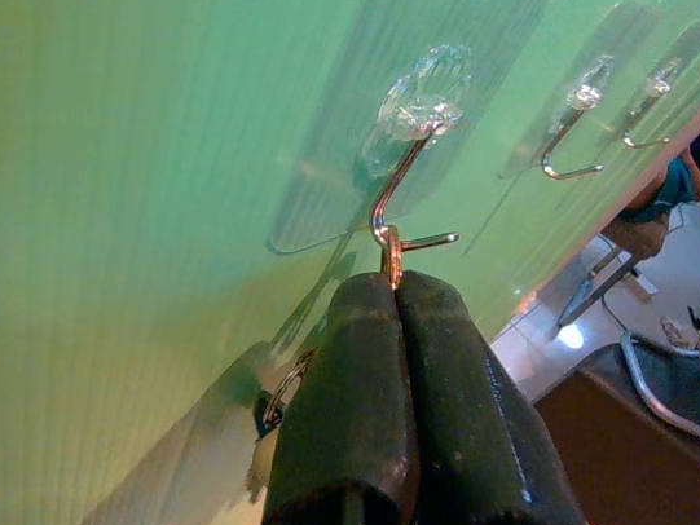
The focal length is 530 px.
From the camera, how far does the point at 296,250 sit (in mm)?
98

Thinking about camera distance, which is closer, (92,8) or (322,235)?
(92,8)

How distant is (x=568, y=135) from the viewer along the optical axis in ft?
0.568

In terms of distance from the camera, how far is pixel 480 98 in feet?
0.346

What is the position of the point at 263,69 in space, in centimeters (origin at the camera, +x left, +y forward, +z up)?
(1.0, 6.2, 2.3)

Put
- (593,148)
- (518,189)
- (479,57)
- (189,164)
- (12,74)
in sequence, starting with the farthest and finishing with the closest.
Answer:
(593,148), (518,189), (479,57), (189,164), (12,74)

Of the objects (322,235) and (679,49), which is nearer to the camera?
(322,235)

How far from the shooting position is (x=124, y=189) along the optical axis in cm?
6.0

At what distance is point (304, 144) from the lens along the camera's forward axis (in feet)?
0.255

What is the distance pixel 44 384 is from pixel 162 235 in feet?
0.095

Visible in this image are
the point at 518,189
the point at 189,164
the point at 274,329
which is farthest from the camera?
the point at 518,189

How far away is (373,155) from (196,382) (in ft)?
0.191

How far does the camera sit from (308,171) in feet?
0.273

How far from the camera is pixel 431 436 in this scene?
0.063 meters

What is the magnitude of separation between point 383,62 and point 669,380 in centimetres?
116.5

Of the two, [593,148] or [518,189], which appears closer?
[518,189]

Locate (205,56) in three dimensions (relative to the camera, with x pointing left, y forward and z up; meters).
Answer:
(0.015, 0.055, 0.022)

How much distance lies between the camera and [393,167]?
0.101m

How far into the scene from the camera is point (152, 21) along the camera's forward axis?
4.8 cm

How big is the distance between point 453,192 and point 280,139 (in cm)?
7.2

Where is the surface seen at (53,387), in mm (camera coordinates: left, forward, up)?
(44, 77, -18)

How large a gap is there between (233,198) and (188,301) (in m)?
0.021
